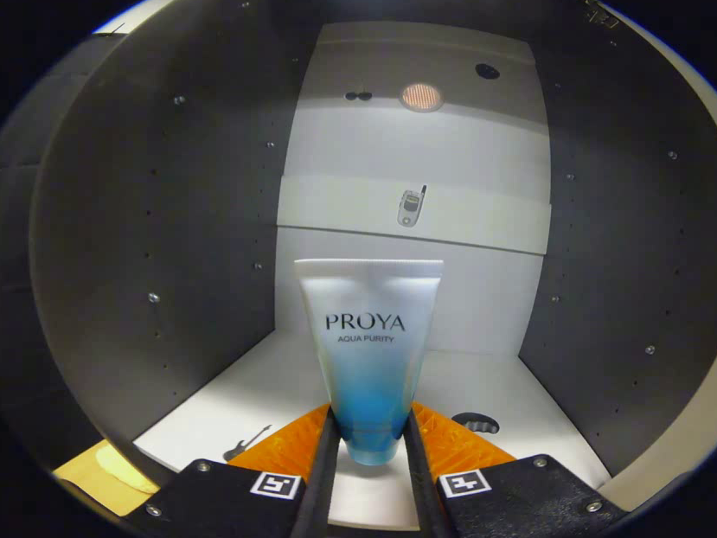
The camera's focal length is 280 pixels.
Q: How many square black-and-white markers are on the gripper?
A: There are two square markers.
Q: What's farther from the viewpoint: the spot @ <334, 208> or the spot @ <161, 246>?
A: spot @ <334, 208>
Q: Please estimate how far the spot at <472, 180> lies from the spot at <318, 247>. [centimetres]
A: 20.2
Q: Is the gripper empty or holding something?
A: Holding something
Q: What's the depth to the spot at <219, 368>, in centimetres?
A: 23.9
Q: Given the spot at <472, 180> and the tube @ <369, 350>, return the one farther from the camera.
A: spot at <472, 180>
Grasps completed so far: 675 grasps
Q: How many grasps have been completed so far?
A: 675 grasps
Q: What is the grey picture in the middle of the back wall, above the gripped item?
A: It is a picture of an old-style mobile phone with an antenna.
